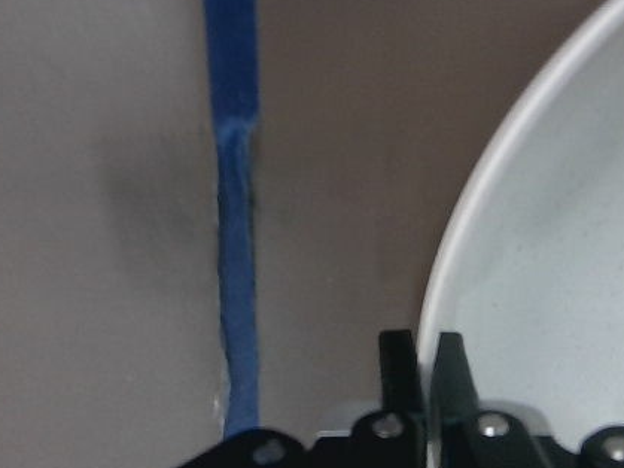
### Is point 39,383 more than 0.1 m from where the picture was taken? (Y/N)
Y

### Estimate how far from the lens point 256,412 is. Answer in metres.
0.184 m

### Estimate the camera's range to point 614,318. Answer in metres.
0.180 m

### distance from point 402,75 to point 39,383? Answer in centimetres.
11.0 cm

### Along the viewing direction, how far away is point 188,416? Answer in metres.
0.181 m

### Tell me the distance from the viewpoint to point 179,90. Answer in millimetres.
139 mm

